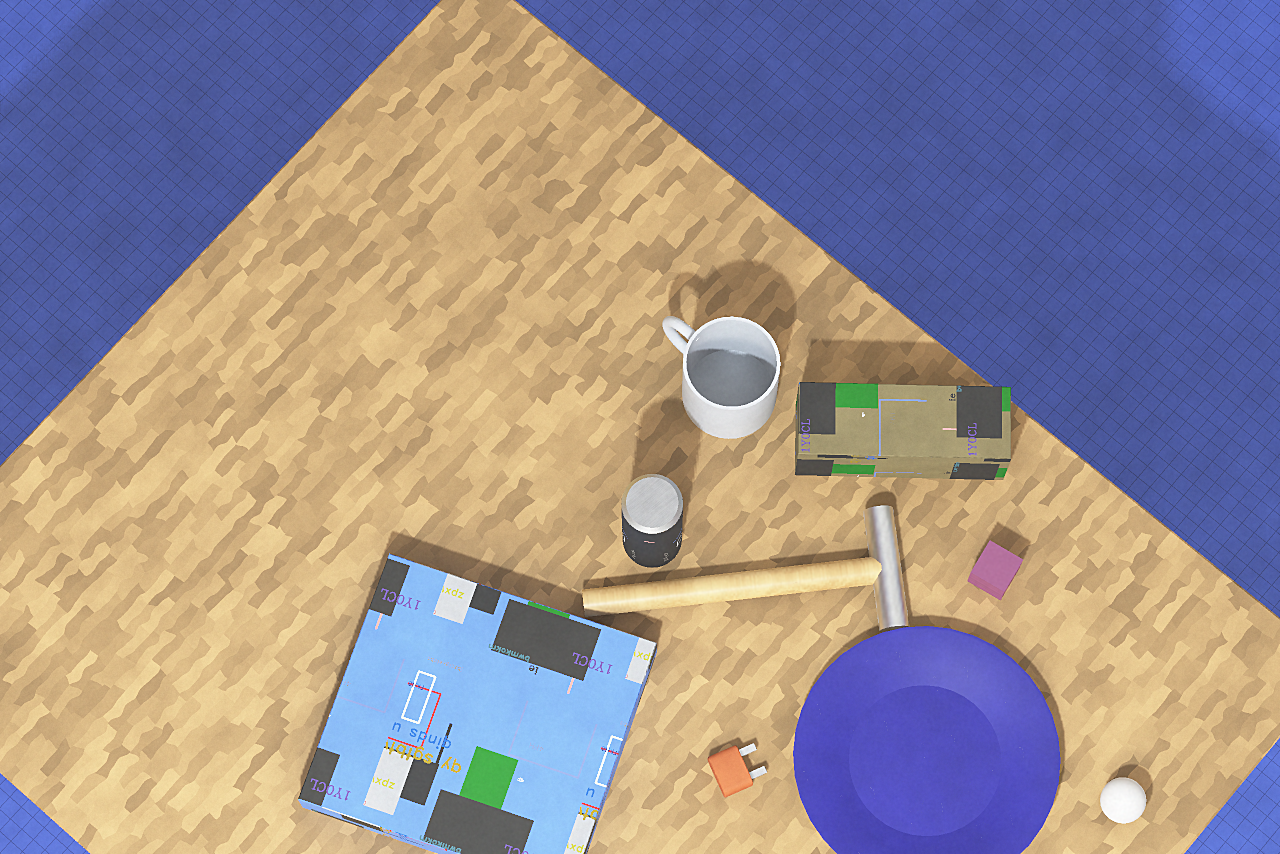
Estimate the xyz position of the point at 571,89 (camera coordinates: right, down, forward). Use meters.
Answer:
(-0.064, -0.314, 3.175)

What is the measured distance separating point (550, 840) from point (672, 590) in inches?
9.80

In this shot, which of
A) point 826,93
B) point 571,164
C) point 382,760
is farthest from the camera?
point 826,93

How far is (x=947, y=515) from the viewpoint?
3063 millimetres

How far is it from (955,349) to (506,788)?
119.8 centimetres

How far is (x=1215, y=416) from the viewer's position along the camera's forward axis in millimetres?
3950

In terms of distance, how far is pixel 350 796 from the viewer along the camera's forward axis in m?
2.951

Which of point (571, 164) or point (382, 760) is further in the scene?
point (571, 164)

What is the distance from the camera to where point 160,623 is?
3038 mm

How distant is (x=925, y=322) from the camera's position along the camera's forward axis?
13.065 feet

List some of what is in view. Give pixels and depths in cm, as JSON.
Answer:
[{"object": "box", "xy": [476, 719], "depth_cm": 296.9}]

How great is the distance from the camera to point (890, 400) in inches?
118.72

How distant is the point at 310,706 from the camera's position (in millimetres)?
3017

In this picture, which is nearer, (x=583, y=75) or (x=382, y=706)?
(x=382, y=706)

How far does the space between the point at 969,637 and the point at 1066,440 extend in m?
0.969

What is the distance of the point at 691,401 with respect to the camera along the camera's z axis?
303.2 centimetres

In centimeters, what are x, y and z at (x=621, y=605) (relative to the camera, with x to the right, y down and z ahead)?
(-1.6, 15.8, 301.8)

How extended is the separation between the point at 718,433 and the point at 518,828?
15.87 inches
